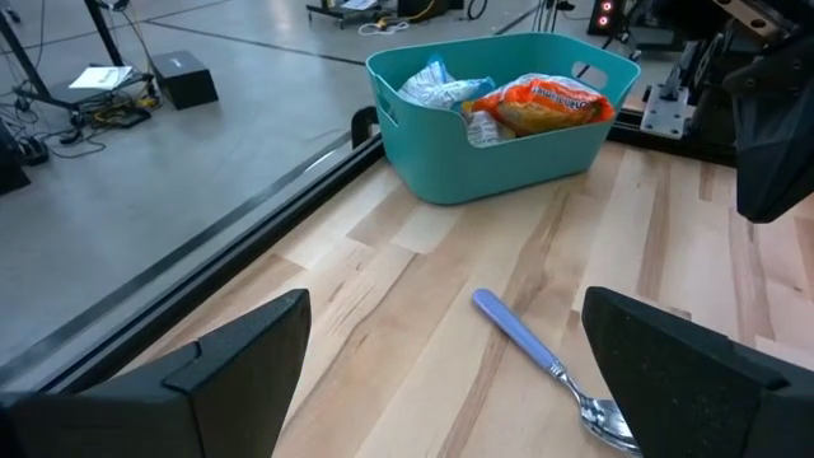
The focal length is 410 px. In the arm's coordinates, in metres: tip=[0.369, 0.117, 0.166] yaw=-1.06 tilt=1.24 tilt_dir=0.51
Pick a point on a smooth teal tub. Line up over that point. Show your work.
Smooth teal tub: at (509, 158)
Spot straight below the gripper: below the picture
Error right in the picture ≈ 0.088 m
Error up in the picture ≈ 0.300 m
Picture right, in the arm's axes = (cos(yaw), sin(yaw)) = (cos(-1.06), sin(-1.06)) = (0.489, -0.872)
Picture up, in the arm's axes = (-sin(yaw), cos(yaw)) = (0.872, 0.489)
Move = error right · picture right + error up · picture up = 0.088 · (0.489, -0.872) + 0.300 · (0.872, 0.489) = (0.305, 0.070) m
Goal = tip + move = (0.369, 0.117) + (0.305, 0.070) = (0.674, 0.187) m
Distance to move = √(0.305² + 0.070²) = 0.313 m
Already lined up (within 0.02 m)? 0.313 ≥ 0.02, so no
